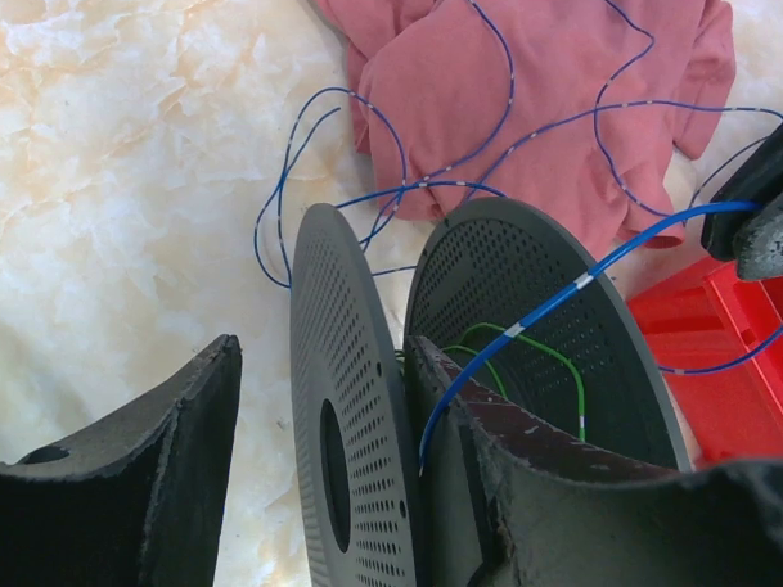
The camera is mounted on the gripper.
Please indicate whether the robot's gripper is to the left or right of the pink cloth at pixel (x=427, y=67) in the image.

left

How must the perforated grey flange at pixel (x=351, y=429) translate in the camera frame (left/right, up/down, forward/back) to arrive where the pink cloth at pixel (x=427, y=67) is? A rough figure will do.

right: 47 mm, up: 154 mm and forward: 130 mm

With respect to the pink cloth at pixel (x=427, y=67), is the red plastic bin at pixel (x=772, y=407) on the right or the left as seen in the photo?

right

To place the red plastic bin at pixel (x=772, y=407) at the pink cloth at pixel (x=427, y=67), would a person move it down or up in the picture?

up

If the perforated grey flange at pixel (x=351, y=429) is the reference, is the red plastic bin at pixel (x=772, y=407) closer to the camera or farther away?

farther

